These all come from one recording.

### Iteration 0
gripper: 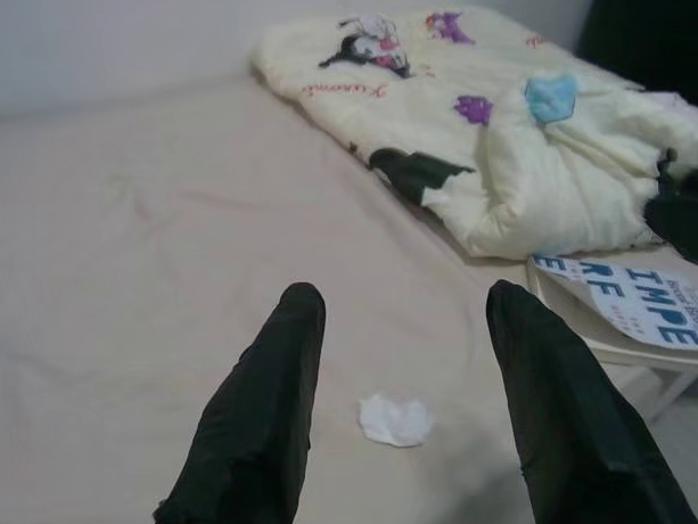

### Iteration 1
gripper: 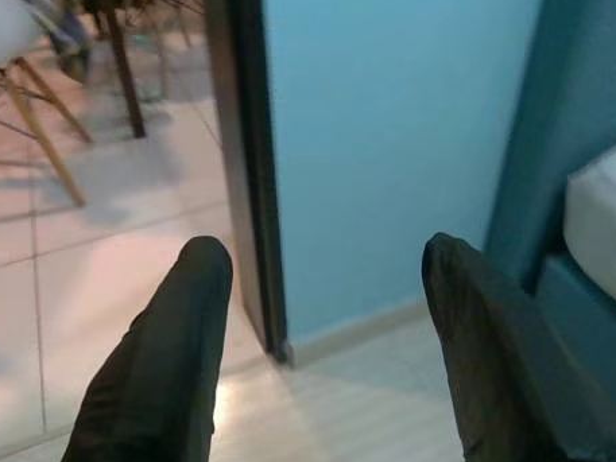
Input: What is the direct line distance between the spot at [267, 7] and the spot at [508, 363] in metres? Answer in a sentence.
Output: Taking depth into account, the spot at [267, 7] and the spot at [508, 363] are 0.563 meters apart.
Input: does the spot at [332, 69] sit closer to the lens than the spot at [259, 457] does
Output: Yes
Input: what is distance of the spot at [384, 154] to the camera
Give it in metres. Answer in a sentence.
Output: From where the picture was taken, the spot at [384, 154] is about 0.783 meters away.
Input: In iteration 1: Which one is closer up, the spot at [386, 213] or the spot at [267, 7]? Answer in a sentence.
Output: Between the spot at [267, 7] and the spot at [386, 213], the nearer to the camera turns out to be the spot at [267, 7].
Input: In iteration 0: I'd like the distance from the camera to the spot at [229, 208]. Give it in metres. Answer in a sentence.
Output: The spot at [229, 208] appears at a camera distance of 0.667 meters.
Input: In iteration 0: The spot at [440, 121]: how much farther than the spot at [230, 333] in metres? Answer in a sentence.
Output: Along the viewing axis, the spot at [440, 121] lies beyond the spot at [230, 333] by 0.256 meters.
